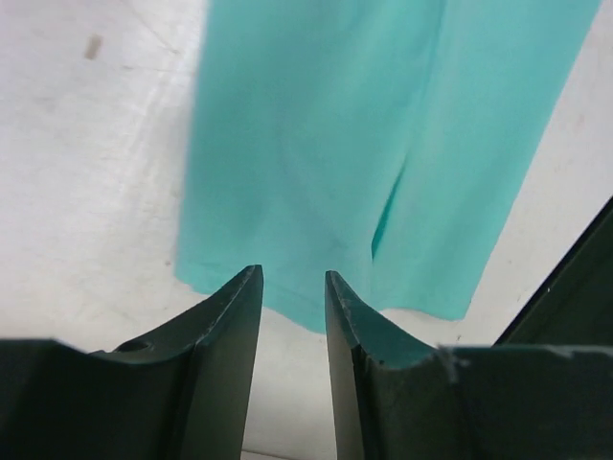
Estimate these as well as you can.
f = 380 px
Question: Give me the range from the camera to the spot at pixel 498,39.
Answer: Maybe 21.9 cm.

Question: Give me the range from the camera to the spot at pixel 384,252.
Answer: Maybe 26.3 cm.

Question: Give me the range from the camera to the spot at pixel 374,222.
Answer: Maybe 25.2 cm.

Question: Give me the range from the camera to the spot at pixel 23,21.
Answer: Maybe 17.7 cm.

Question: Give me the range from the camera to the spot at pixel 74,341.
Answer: Maybe 24.7 cm.

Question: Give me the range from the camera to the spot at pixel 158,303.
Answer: Maybe 24.7 cm.

